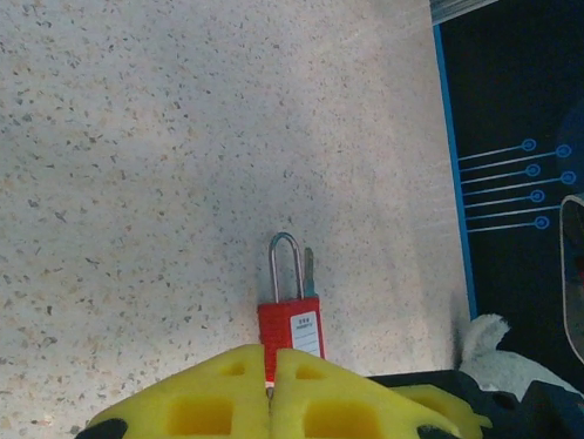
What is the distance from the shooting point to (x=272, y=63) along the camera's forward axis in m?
0.324

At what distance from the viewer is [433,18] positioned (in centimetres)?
73.5

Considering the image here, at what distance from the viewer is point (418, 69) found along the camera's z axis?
1.946 feet

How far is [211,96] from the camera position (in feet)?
0.877

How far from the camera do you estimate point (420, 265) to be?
49.6 cm

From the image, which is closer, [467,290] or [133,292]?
[133,292]

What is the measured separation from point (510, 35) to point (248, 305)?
24.87 inches

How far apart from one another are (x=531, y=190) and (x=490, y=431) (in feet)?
1.988

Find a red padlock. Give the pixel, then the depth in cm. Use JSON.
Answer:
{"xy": [290, 323], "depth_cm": 26.6}

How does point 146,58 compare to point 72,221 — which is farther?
point 146,58

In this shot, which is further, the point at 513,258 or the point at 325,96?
the point at 513,258

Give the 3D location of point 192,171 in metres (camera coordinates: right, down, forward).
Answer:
(-0.054, -0.026, 0.247)

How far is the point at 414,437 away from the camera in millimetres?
61

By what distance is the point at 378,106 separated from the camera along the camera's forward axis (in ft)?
1.537

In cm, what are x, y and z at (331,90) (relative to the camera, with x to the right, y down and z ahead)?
(3.3, -11.0, 39.0)

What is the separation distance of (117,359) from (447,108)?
65.3 cm

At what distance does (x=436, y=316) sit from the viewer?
1.690ft
